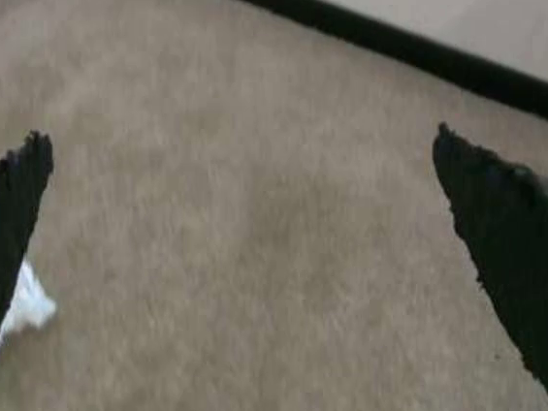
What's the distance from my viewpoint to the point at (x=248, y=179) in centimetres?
63.9 cm.
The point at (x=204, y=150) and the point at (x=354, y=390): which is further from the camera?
The point at (x=204, y=150).
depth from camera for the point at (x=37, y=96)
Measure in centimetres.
64.9 cm.
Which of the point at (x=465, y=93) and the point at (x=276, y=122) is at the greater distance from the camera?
The point at (x=465, y=93).
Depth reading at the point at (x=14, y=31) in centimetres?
74.5 cm.
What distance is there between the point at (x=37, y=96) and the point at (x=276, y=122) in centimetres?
36.4 cm.
